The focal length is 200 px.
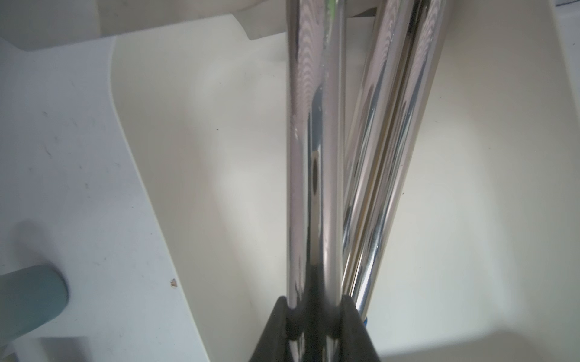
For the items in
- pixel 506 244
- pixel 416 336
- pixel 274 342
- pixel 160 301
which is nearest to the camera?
pixel 274 342

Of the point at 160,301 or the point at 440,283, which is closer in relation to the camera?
the point at 440,283

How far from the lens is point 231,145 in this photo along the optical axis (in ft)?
0.684

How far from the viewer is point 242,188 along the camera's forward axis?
0.212 meters

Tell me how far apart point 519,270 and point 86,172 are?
482 mm

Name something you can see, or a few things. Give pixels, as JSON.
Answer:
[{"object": "chrome shaft", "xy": [314, 156]}]

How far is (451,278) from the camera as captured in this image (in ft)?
0.622

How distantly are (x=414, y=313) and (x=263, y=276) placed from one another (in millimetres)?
158

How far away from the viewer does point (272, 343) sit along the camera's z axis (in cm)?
6.4

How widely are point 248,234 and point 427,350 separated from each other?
209mm

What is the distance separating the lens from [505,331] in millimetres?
178

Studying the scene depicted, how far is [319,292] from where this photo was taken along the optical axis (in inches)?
2.78

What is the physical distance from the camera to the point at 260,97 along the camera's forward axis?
0.198m

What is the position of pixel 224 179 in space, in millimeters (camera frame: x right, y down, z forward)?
(-77, -7, 213)

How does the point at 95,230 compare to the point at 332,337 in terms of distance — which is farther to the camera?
the point at 95,230

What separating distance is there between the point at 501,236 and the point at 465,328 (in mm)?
87

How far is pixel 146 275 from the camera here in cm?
26.5

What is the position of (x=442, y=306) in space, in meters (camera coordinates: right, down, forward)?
(0.139, 0.108, 0.194)
